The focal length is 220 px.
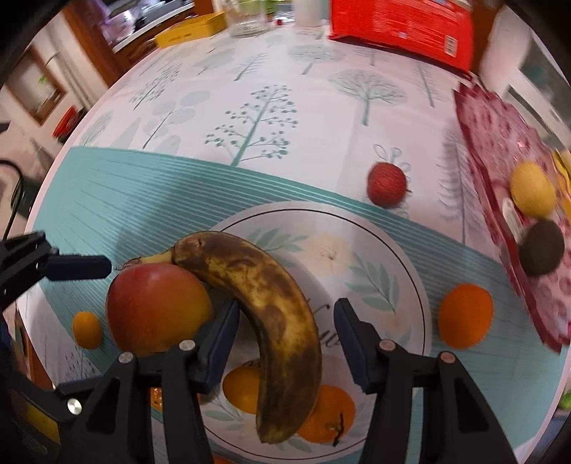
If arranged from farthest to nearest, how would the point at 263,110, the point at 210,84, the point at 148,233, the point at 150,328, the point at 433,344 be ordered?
1. the point at 210,84
2. the point at 263,110
3. the point at 148,233
4. the point at 433,344
5. the point at 150,328

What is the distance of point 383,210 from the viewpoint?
6.04 inches

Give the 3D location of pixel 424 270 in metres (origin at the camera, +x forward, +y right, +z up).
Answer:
(0.139, 0.103, -0.019)

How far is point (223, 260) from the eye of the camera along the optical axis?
119mm

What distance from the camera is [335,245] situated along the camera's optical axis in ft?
0.487

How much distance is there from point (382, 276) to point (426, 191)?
0.088 metres

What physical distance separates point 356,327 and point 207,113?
243 millimetres

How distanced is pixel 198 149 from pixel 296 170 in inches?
3.82

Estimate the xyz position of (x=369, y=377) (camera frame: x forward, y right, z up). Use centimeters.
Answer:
(6.1, 2.8, -4.5)

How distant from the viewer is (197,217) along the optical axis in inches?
6.35

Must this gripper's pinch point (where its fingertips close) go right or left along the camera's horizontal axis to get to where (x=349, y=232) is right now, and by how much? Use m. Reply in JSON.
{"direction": "right", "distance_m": 0.044}

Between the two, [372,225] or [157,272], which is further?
[372,225]

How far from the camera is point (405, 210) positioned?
0.152 meters

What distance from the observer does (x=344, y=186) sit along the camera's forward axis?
16.0cm

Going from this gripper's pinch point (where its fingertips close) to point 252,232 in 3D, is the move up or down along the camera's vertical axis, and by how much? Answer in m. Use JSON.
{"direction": "up", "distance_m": 0.046}

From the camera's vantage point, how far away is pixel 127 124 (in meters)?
0.214

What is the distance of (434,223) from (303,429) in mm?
175

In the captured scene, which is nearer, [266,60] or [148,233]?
[148,233]

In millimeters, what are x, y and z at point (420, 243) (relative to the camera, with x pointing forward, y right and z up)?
(145, 103, 2)

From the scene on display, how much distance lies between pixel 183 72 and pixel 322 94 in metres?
0.238

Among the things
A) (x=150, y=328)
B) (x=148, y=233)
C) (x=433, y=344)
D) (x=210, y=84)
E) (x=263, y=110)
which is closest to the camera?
(x=150, y=328)

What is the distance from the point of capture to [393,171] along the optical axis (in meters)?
0.130

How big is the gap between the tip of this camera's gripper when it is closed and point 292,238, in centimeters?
4.7

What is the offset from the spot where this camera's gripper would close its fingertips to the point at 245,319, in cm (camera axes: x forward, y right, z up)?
(0.9, -2.8, -1.2)

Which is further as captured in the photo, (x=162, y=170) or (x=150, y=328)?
(x=162, y=170)

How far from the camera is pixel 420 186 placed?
0.517 feet

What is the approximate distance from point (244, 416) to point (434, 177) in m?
0.250
